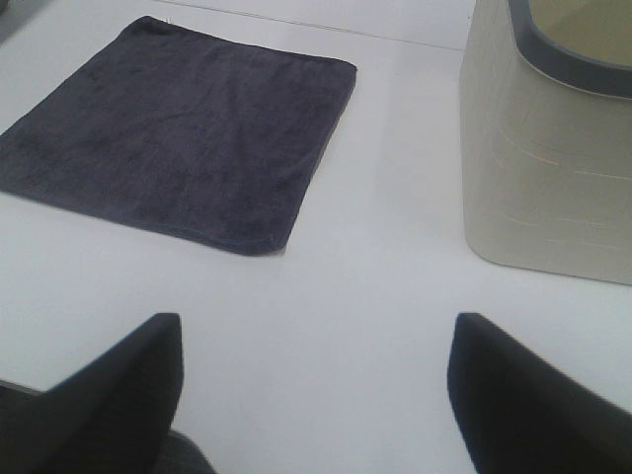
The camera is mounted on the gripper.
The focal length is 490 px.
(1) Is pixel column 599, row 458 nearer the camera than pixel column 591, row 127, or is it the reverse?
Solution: That's pixel column 599, row 458.
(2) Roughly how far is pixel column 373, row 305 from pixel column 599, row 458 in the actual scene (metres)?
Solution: About 0.350 m apart.
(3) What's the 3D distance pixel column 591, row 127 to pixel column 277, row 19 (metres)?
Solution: It comes to 0.522 m.
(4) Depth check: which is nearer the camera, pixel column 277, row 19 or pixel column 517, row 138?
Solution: Pixel column 517, row 138, by the look of it.
